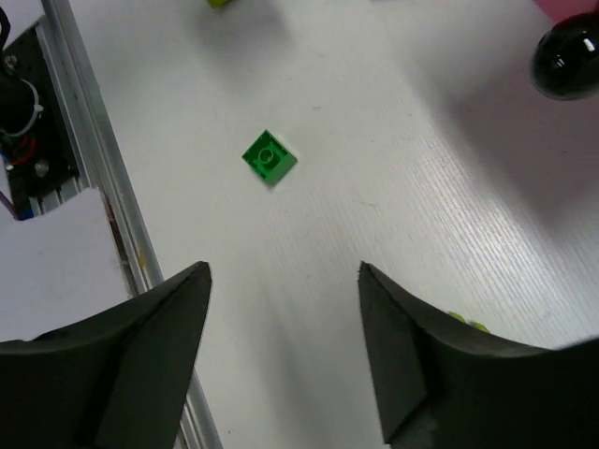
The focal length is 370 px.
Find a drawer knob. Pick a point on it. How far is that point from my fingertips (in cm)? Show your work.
Where the fingertips would meet: pixel (284, 270), depth ≈ 14.9 cm
Drawer knob: pixel (566, 61), depth ≈ 14.2 cm
Ahead = object depth - fingertip depth = 14.2 - 14.9 = -0.7 cm
Right of the fingertips ≈ 11.1 cm
Down from the fingertips ≈ -8.3 cm
Total distance = sqrt(ahead^2 + right^2 + down^2) = sqrt((-0.7)^2 + 11.1^2 + (-8.3)^2) = 13.9 cm
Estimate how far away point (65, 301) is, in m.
0.38
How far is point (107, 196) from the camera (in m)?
0.39
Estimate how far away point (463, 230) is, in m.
0.27
